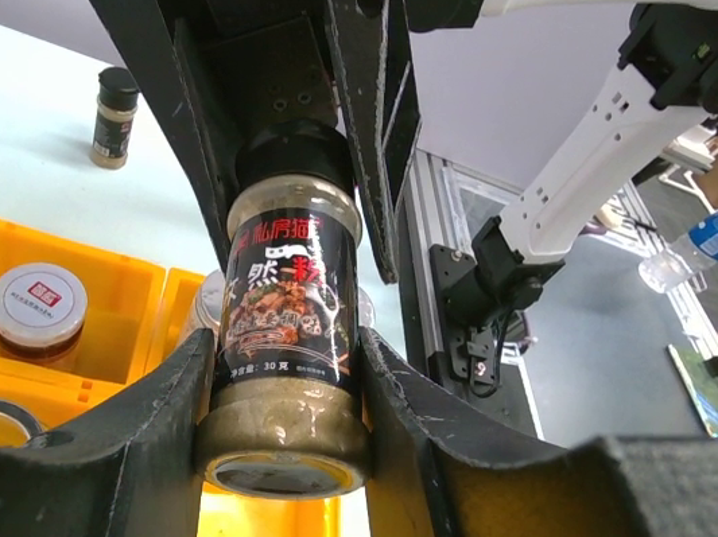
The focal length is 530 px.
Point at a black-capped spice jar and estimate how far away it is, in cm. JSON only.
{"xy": [117, 88], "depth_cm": 50.2}
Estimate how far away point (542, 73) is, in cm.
74.3
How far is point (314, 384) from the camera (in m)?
0.12
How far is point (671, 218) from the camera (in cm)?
109.0
